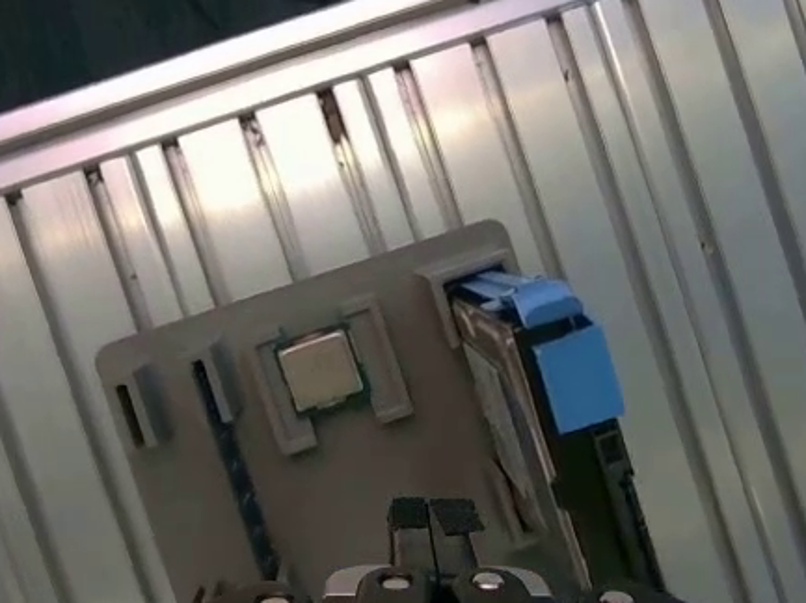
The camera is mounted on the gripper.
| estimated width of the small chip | 33 mm. |
